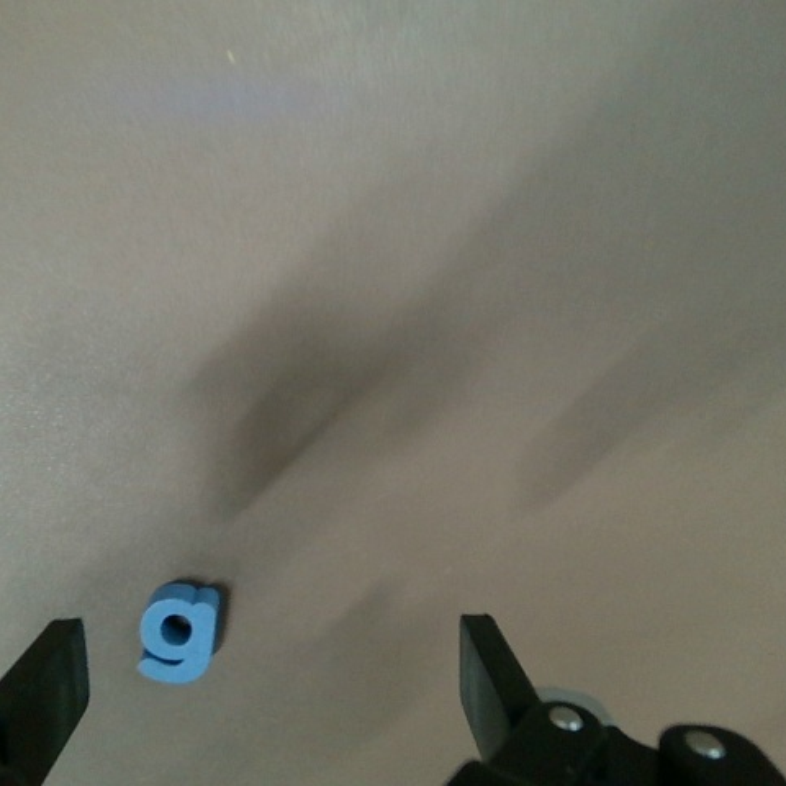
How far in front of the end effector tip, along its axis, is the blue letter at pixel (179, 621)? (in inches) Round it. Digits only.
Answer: 2
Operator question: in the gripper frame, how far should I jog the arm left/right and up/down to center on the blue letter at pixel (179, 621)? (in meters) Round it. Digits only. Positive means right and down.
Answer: [-0.03, 0.02]
